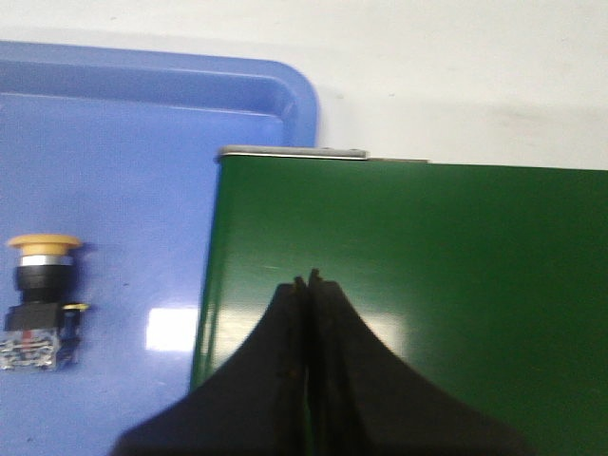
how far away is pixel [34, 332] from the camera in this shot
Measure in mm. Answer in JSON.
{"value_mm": 250}
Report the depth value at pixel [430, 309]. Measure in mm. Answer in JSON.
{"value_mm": 212}
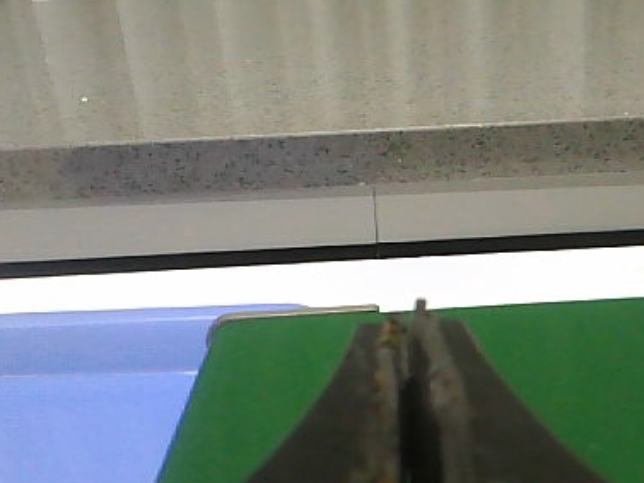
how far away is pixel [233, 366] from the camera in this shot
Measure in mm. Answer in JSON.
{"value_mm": 349}
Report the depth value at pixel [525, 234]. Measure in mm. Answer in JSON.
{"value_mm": 556}
